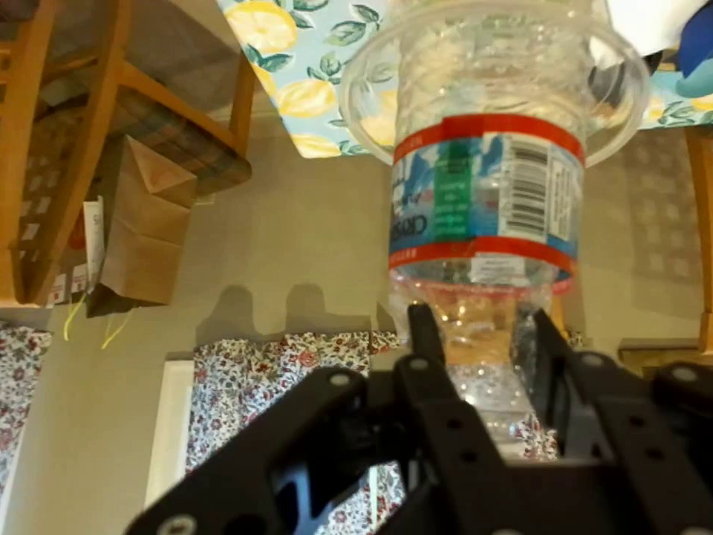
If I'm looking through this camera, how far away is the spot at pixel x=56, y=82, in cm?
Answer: ~128.4 centimeters
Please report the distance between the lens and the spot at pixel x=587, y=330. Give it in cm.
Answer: ~151.7 centimeters
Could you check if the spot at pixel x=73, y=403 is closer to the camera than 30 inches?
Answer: nope
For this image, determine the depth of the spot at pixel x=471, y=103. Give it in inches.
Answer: ~6.0 inches
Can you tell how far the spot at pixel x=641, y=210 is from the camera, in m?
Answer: ~1.613 meters
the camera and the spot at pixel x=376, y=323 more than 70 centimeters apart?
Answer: yep
